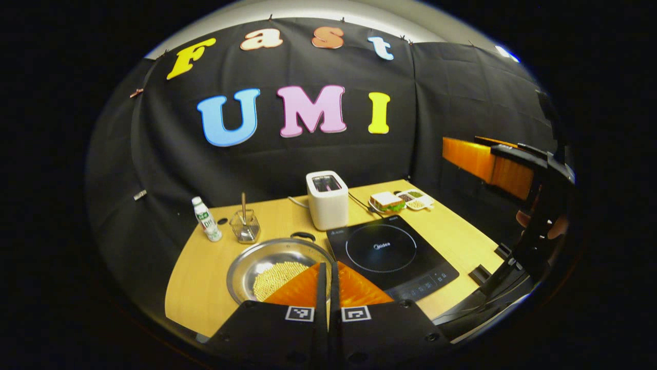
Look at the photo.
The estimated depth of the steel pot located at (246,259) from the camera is 39 cm.
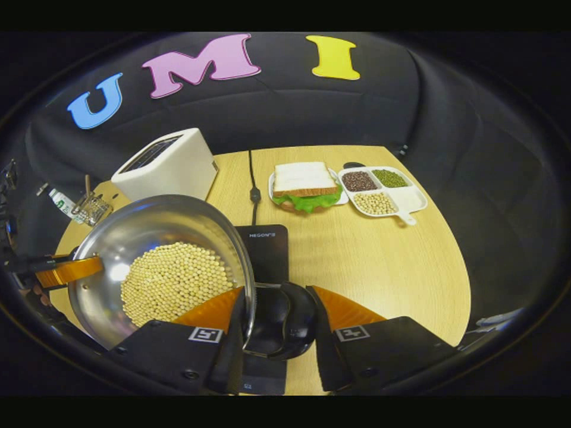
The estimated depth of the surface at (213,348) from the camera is 5 cm.
